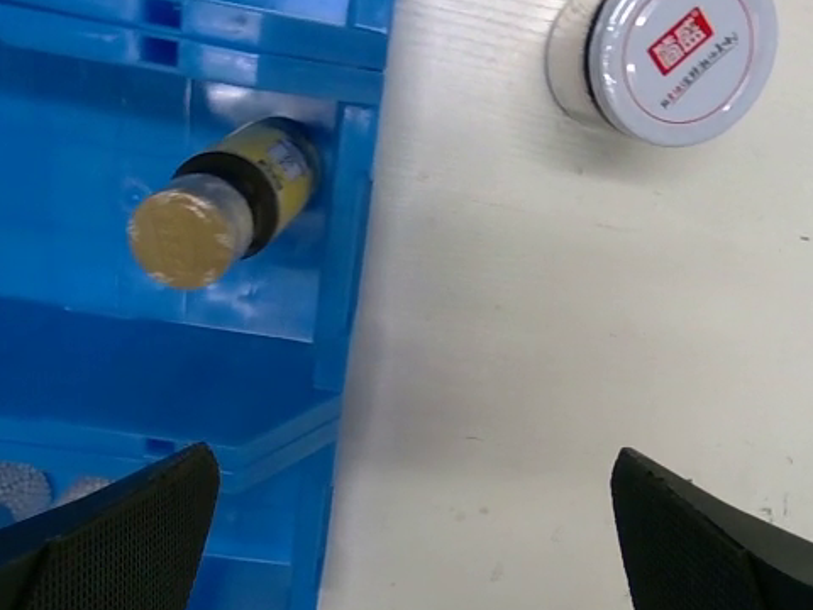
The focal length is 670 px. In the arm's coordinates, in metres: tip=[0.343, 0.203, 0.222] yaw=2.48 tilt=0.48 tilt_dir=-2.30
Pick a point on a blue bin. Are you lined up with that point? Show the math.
Blue bin: pixel (46, 356)
Where the gripper would land: (416, 255)
Offset right in the picture ≈ -0.166 m
Offset up in the picture ≈ -0.031 m
Picture right, in the arm's axes = (cos(yaw), sin(yaw)) = (cos(2.48), sin(2.48)) = (-0.789, 0.614)
Picture up, in the arm's axes = (-sin(yaw), cos(yaw)) = (-0.614, -0.789)
Move = offset right * picture right + offset up * picture up = -0.166 * (-0.789, 0.614) + (-0.031) * (-0.614, -0.789) = (0.150, -0.077) m
New position = tip + move = (0.343, 0.203) + (0.150, -0.077) = (0.493, 0.126) m
Distance to move = sqrt(0.150^2 + (-0.077)^2) = 0.169 m
Lined up (within 0.02 m)? 0.169 >= 0.02, so no
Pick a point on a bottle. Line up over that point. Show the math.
Bottle: pixel (239, 192)
Where the gripper would land: (416, 255)
Offset right in the picture ≈ -0.054 m
Offset up in the picture ≈ 0.048 m
Picture right, in the arm's axes = (cos(yaw), sin(yaw)) = (cos(2.48), sin(2.48)) = (-0.789, 0.614)
Picture up, in the arm's axes = (-sin(yaw), cos(yaw)) = (-0.614, -0.789)
Move = offset right * picture right + offset up * picture up = -0.054 * (-0.789, 0.614) + 0.048 * (-0.614, -0.789) = (0.013, -0.071) m
New position = tip + move = (0.343, 0.203) + (0.013, -0.071) = (0.356, 0.132) m
Distance to move = sqrt(0.013^2 + (-0.071)^2) = 0.072 m
Lined up before moving (within 0.02 m)? 0.072 >= 0.02, so no
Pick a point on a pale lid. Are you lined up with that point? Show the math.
Pale lid: pixel (683, 43)
Where the gripper would land: (416, 255)
Offset right in the picture ≈ 0.091 m
Offset up in the picture ≈ 0.092 m
Picture right, in the arm's axes = (cos(yaw), sin(yaw)) = (cos(2.48), sin(2.48)) = (-0.789, 0.614)
Picture up, in the arm's axes = (-sin(yaw), cos(yaw)) = (-0.614, -0.789)
Move = offset right * picture right + offset up * picture up = 0.091 * (-0.789, 0.614) + 0.092 * (-0.614, -0.789) = (-0.128, -0.017) m
New position = tip + move = (0.343, 0.203) + (-0.128, -0.017) = (0.215, 0.186) m
Distance to move = sqrt((-0.128)^2 + (-0.017)^2) = 0.129 m
Lined up (within 0.02 m)? 0.129 >= 0.02, so no
